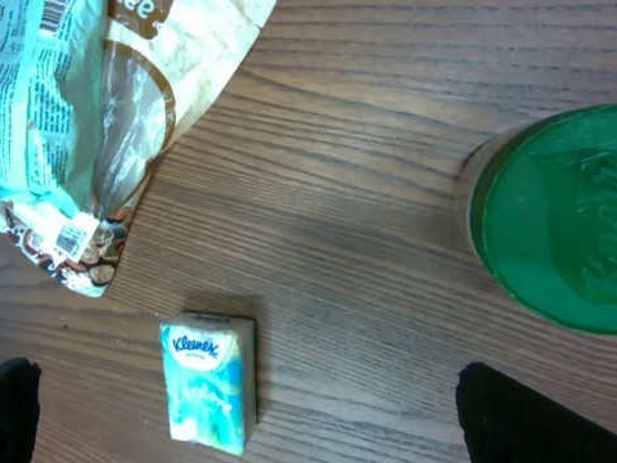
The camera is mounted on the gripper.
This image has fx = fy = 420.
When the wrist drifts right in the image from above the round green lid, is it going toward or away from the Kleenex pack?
away from

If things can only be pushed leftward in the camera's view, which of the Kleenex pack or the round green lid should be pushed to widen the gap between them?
the Kleenex pack

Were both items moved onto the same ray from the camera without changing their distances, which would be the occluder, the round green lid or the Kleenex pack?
the round green lid

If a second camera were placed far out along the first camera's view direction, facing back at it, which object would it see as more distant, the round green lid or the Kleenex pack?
the round green lid

